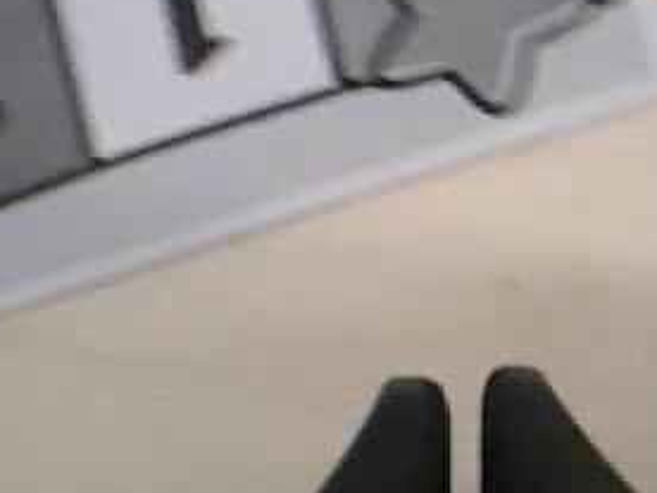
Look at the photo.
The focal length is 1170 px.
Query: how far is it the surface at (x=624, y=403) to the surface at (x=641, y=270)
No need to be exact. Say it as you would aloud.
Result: Two centimetres.
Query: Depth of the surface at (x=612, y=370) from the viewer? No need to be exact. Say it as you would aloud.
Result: Twenty centimetres.
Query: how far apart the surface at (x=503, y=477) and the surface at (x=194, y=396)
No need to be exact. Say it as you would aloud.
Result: Twelve centimetres.
